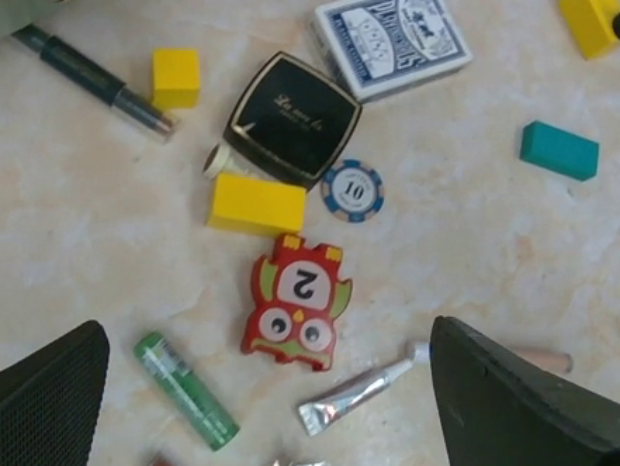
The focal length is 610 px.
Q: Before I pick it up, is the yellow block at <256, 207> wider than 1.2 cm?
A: Yes
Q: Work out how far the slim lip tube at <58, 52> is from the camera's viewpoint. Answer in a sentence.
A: From the viewpoint of this photo, the slim lip tube at <58, 52> is 33.7 cm away.
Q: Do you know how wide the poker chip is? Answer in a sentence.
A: Side to side, the width of the poker chip is about 3.9 cm.
